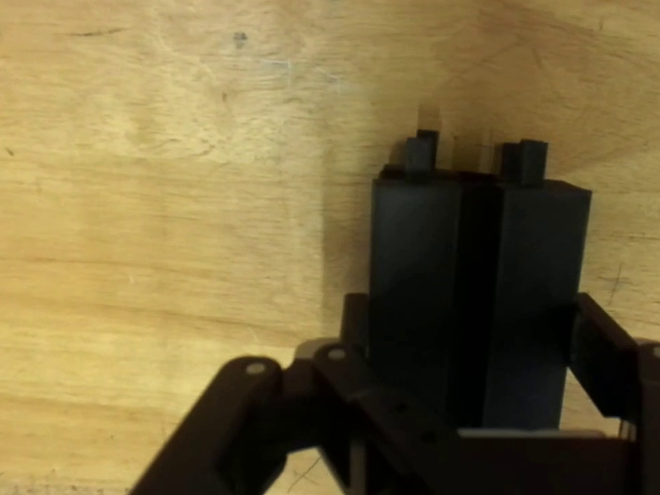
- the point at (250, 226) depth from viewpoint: 0.205 m
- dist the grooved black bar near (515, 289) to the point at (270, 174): 0.101 m
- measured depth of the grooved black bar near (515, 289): 0.149 m
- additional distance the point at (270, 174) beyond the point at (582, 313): 0.053 m
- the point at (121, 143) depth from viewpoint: 0.201 m
